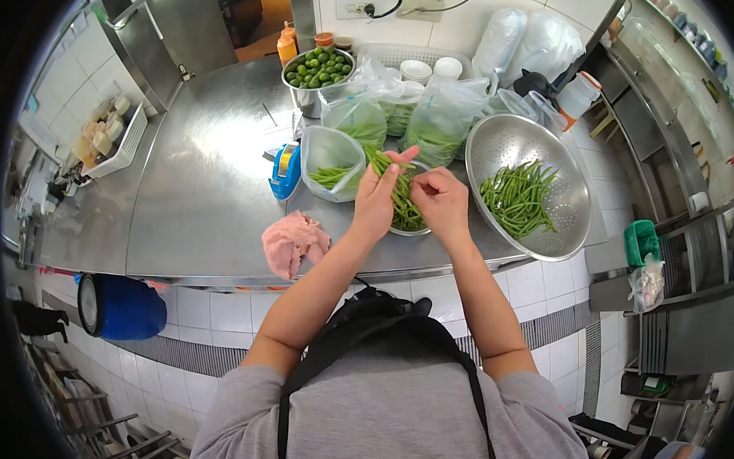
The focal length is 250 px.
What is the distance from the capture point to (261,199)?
1.703ft

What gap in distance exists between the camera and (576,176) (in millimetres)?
432

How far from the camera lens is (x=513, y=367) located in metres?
0.268

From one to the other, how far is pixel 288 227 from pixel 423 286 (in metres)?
1.103

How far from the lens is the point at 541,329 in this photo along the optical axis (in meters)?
1.290

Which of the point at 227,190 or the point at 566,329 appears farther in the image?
the point at 566,329

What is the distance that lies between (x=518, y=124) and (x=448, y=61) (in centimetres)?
28.5

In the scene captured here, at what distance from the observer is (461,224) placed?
31.6 cm

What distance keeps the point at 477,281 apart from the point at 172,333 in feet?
5.874

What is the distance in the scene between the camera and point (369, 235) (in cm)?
32.1

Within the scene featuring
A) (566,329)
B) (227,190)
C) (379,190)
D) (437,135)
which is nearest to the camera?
(379,190)

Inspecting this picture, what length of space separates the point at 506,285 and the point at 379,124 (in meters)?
1.343

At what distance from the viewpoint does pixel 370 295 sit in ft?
1.730

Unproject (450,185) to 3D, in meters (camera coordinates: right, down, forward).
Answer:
(0.108, -0.057, 0.312)

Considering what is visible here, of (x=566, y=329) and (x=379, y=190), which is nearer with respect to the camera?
(x=379, y=190)

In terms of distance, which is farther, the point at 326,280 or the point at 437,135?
the point at 437,135

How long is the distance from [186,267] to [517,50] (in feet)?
3.462

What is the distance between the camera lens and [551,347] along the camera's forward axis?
1.193 m

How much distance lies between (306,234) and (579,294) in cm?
189.8

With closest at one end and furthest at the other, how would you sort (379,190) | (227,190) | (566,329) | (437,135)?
(379,190) → (437,135) → (227,190) → (566,329)

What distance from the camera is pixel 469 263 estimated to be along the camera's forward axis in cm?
31.3

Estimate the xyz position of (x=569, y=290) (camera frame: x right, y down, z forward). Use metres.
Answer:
(1.421, 0.441, 1.315)

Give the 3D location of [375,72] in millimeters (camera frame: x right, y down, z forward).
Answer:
(12, -331, 458)
